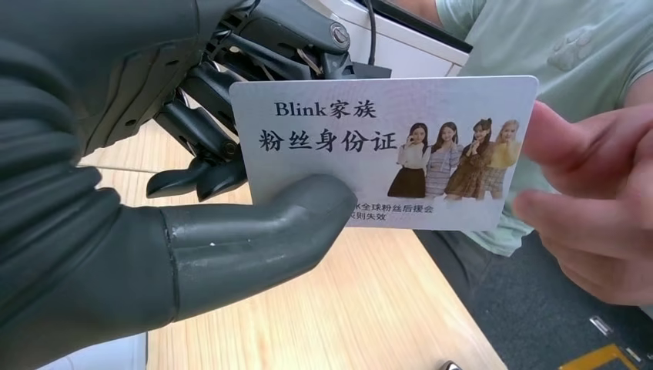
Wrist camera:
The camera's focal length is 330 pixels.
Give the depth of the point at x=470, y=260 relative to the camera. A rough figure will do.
67 cm
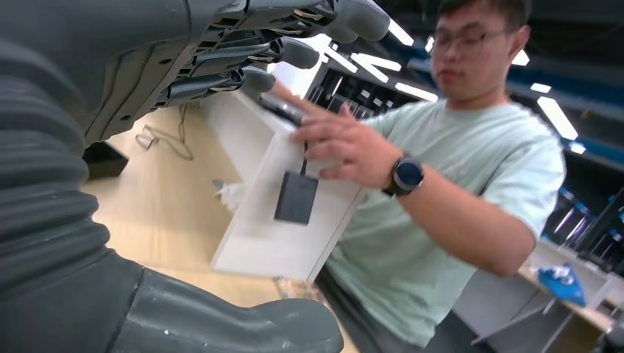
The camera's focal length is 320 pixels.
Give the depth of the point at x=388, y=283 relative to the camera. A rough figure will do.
76 cm
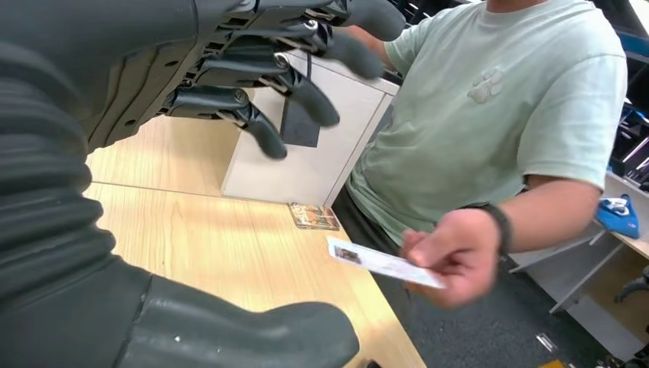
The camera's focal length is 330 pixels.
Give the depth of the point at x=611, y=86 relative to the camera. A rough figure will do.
48 cm
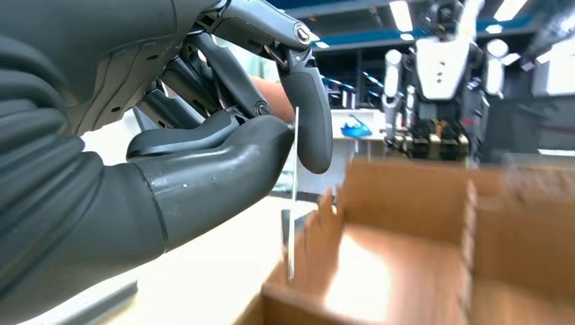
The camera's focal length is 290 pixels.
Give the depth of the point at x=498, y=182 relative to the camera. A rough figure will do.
19 cm
